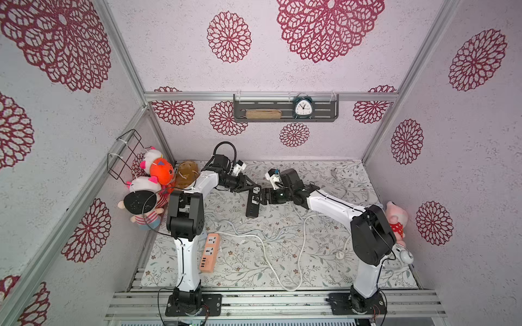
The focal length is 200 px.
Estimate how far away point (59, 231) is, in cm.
54.6
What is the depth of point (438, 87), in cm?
77.1
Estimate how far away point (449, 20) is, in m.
0.719
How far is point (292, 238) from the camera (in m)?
0.930
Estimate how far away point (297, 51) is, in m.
0.821
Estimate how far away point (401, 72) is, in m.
0.886
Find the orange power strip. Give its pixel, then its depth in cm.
(208, 261), 83.1 cm
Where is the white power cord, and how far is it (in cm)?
(261, 238), 92.1 cm
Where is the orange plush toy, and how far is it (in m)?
(162, 172), 0.921 m
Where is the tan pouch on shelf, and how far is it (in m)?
(252, 113), 0.901 m
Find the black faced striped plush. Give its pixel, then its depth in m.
(146, 207), 0.796 m
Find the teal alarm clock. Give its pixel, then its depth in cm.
(303, 107), 91.5 cm
